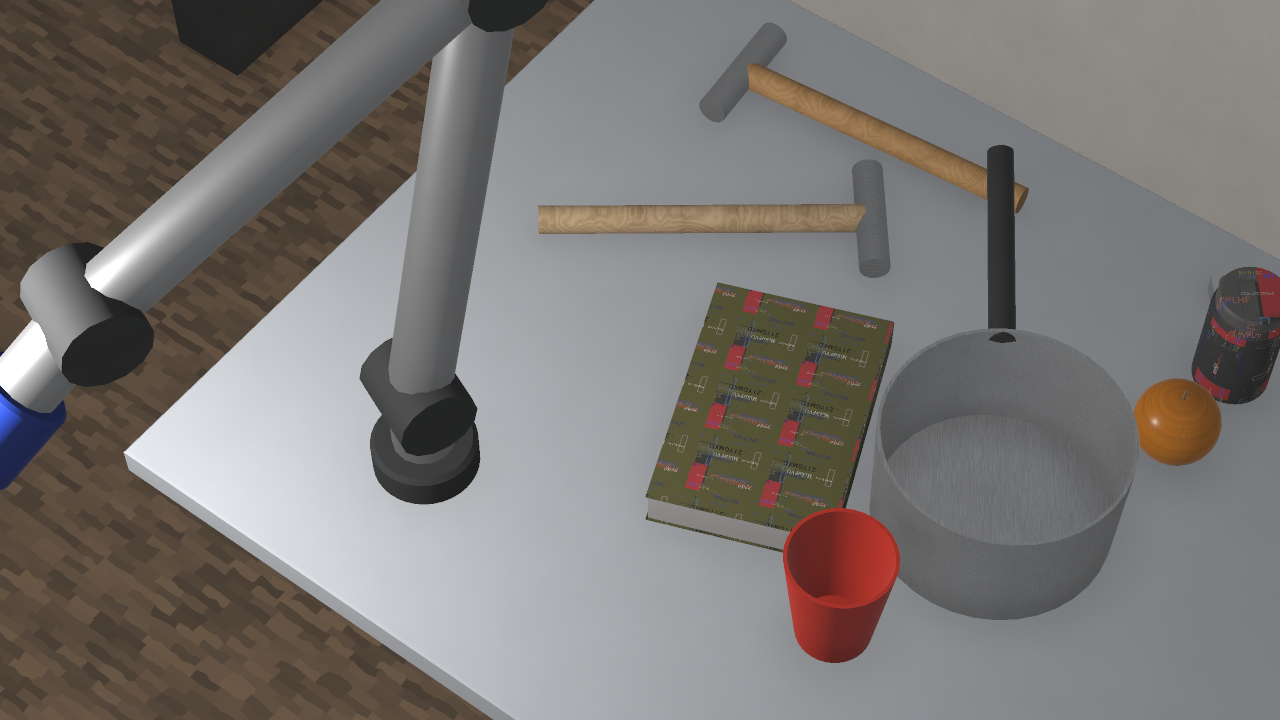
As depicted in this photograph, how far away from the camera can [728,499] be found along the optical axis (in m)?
1.99

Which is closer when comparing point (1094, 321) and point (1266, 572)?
point (1266, 572)

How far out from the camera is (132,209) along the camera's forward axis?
3264 mm

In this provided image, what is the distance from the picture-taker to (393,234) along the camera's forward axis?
2187 mm

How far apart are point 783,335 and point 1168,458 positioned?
326 mm

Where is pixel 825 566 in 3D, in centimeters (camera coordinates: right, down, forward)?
(14.3, 15.9, 194.3)

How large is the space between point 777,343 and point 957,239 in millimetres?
213

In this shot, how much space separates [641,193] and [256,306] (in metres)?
1.08

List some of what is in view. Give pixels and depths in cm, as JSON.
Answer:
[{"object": "hammer", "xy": [836, 115], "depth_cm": 223.6}, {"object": "cup", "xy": [839, 575], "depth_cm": 195.1}]

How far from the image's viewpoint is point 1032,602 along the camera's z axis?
1.94 metres

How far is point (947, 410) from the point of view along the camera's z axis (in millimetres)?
2056

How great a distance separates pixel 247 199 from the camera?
1.66 m

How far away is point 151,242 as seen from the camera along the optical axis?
1.66 metres

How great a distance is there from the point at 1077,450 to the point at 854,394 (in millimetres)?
186

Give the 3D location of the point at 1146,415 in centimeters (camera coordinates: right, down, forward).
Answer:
(40.3, 4.4, 201.1)

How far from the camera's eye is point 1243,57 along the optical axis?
239.3 cm

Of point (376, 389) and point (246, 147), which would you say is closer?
point (246, 147)
